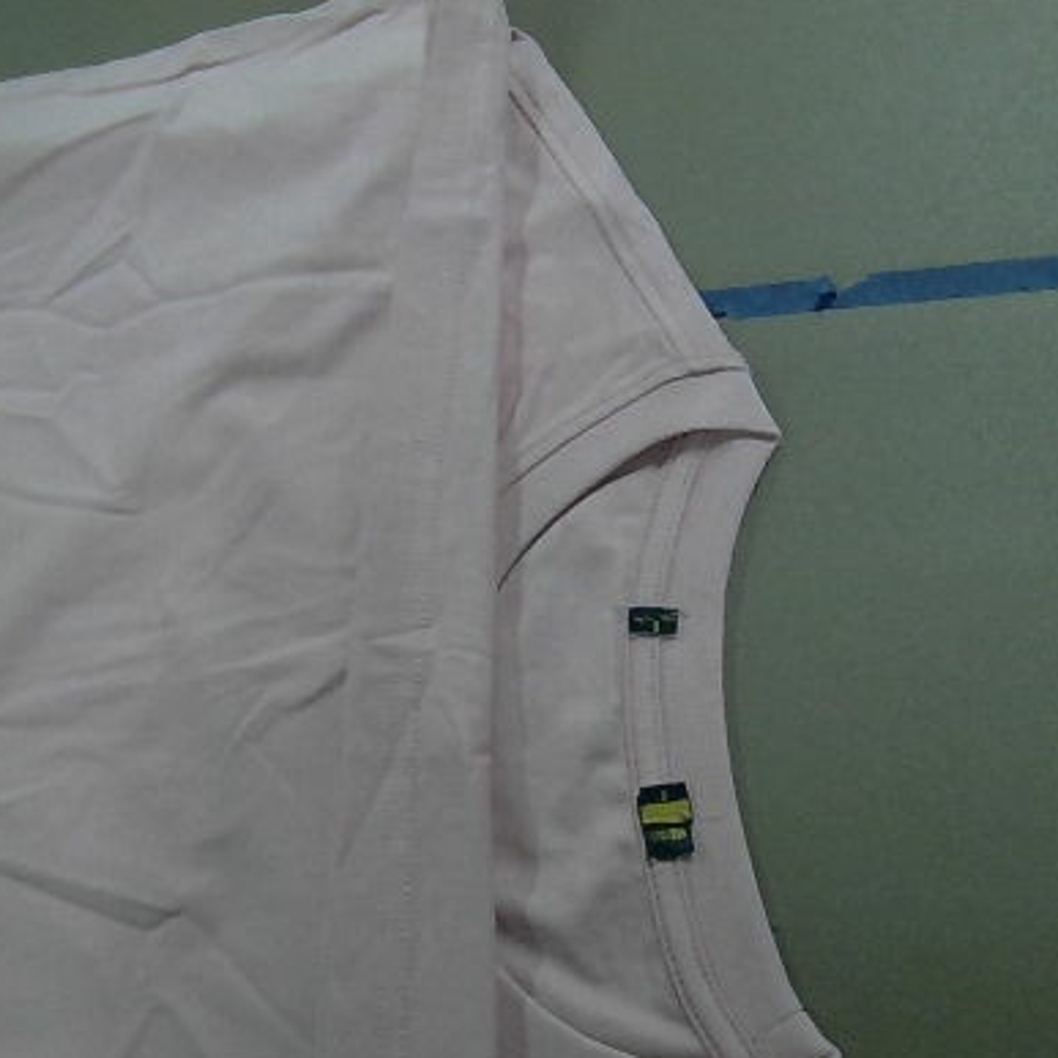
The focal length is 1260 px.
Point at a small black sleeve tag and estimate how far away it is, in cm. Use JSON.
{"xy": [662, 807], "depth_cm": 29.9}
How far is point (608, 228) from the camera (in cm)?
35.7
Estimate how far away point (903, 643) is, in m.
0.30
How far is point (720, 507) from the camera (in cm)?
32.3
